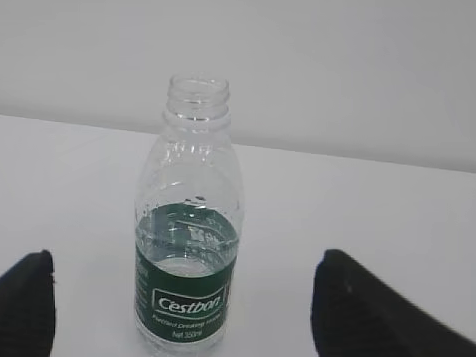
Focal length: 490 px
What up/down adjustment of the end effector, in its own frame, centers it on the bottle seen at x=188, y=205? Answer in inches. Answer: Down by 1.8 inches.
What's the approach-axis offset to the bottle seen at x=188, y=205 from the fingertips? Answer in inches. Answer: ~4.4 inches.
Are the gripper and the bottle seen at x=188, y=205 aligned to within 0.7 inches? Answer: Nope.
